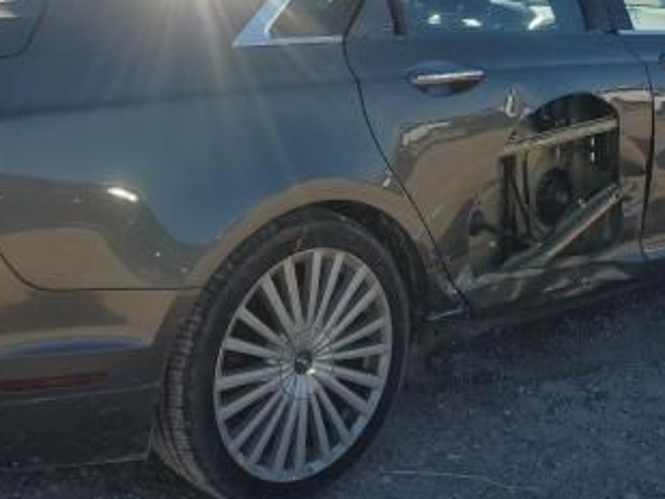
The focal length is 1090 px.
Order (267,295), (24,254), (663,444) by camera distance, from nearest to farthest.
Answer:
(24,254) < (267,295) < (663,444)

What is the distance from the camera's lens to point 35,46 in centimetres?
237

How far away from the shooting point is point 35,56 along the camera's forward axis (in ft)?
7.76

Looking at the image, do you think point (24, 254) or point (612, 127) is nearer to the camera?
point (24, 254)

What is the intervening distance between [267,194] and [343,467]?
0.89 m

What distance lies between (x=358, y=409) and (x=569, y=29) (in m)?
1.44

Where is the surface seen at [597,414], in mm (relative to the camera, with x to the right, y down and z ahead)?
(864, 537, 3648)

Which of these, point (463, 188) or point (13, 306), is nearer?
point (13, 306)

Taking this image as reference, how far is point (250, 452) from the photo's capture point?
287 cm

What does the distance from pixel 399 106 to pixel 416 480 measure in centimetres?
107

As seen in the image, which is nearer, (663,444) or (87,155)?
(87,155)

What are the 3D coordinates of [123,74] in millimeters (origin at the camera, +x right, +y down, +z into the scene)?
(-478, -402, 2467)

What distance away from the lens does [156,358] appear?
8.44ft

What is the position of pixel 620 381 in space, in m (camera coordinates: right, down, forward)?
(1.01, 0.46, 3.91)

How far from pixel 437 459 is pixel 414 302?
1.57ft

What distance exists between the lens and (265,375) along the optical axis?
2.84m

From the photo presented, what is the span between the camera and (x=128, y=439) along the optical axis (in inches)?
103

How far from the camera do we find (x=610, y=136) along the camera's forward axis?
367 cm

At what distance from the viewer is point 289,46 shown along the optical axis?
2797 millimetres

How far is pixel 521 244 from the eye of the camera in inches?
140

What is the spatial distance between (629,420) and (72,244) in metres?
2.05

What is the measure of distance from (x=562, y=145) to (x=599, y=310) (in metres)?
1.15

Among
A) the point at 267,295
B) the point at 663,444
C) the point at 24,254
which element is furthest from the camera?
the point at 663,444
